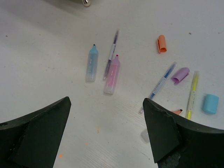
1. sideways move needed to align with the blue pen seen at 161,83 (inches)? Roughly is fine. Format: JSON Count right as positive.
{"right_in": 5}
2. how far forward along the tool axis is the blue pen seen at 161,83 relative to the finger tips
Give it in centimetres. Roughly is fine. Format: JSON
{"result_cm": 13}
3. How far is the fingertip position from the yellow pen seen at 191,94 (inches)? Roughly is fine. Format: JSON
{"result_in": 10}
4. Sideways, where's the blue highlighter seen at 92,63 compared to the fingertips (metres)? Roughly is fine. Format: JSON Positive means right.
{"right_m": -0.04}
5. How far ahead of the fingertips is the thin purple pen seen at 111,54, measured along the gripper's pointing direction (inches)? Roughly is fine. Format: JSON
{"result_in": 8}
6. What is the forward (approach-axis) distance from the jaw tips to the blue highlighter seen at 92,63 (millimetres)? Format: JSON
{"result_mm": 179}
